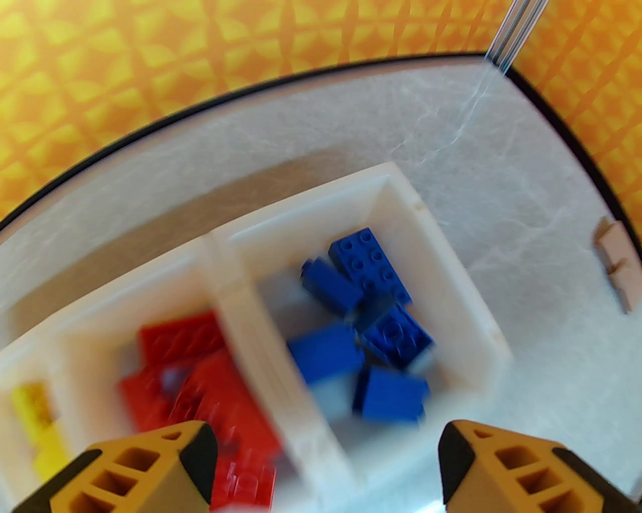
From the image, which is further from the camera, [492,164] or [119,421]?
[492,164]

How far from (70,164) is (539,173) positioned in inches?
21.06

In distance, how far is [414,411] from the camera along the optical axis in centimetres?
19.3

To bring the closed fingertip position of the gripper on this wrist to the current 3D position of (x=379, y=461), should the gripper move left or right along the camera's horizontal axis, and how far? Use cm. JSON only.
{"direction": "right", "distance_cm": 4.1}

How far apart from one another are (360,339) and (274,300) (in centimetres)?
6.9

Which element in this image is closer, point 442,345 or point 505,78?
point 442,345

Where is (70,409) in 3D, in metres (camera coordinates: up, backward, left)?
(-0.077, -0.131, 0.137)

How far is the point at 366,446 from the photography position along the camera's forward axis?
208mm

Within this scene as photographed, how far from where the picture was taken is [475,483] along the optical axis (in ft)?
0.205

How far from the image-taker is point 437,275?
193 millimetres

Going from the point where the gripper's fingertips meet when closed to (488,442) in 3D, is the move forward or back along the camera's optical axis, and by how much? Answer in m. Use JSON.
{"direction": "back", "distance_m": 0.021}

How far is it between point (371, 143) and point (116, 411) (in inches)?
12.13

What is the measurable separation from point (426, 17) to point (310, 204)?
35.0 centimetres

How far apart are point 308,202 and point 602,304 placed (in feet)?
1.150

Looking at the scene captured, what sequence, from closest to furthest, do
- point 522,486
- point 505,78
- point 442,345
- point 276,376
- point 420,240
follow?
point 522,486 → point 276,376 → point 420,240 → point 442,345 → point 505,78

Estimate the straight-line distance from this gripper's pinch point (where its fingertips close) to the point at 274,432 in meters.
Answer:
0.081

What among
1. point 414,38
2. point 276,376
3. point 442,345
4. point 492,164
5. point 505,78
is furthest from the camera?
point 505,78

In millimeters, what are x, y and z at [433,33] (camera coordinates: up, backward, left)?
(325, -353, -158)

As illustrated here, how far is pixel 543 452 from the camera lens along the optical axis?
0.060 metres

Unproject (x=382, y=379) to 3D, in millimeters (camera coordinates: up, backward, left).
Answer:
(-68, -198, -39)

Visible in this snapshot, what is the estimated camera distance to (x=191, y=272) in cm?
17.6

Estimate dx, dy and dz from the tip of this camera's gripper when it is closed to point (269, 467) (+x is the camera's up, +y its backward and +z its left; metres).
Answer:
(-0.065, -0.071, 0.023)

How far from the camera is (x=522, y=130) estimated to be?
1.134 feet

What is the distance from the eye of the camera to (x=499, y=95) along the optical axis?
0.366m

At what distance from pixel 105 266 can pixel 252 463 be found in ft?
0.647

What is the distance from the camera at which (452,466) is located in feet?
0.254

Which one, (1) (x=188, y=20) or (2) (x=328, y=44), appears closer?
(1) (x=188, y=20)
